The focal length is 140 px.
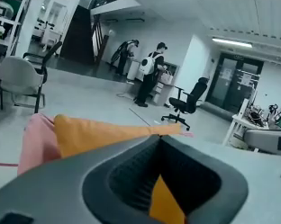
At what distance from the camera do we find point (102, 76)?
11.951 feet

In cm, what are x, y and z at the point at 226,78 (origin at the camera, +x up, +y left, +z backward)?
(114.2, -333.1, -452.3)

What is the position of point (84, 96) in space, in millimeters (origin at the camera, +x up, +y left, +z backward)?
(279, 1176, -2793)

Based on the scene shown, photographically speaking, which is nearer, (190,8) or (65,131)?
(65,131)

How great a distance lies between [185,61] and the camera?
3.532 m

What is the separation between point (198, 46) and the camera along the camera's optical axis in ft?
11.722

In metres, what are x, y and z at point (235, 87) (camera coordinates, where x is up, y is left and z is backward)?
(0.739, -3.570, -4.350)

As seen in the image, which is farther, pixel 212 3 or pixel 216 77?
pixel 216 77

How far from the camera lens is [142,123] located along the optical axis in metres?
2.664

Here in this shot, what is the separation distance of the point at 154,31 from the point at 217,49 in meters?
2.547

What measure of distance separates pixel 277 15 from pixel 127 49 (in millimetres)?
4453

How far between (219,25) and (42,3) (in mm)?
4450

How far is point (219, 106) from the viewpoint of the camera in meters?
4.829

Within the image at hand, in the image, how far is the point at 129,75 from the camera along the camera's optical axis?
4730 millimetres

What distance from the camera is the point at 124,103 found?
10.808 feet

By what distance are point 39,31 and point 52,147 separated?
7.175 metres

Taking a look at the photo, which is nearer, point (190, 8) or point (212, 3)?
point (212, 3)

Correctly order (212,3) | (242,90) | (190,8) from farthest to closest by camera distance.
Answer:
1. (242,90)
2. (190,8)
3. (212,3)

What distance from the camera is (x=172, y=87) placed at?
12.090ft

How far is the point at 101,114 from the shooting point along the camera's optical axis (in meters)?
2.424

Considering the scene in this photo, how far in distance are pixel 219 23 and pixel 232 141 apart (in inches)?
122.72

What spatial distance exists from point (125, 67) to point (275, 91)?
18.545 ft

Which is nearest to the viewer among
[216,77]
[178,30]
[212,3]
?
[212,3]
